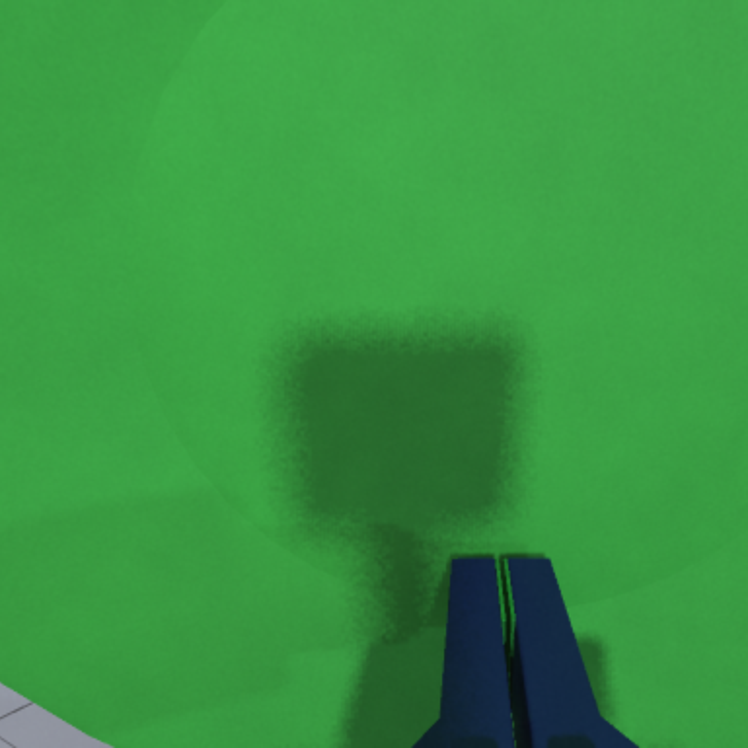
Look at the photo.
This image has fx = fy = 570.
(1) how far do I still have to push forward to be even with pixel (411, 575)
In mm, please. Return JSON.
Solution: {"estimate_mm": 5}
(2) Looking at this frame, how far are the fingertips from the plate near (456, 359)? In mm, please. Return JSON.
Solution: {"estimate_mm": 54}
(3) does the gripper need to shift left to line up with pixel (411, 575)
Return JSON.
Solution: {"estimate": true}
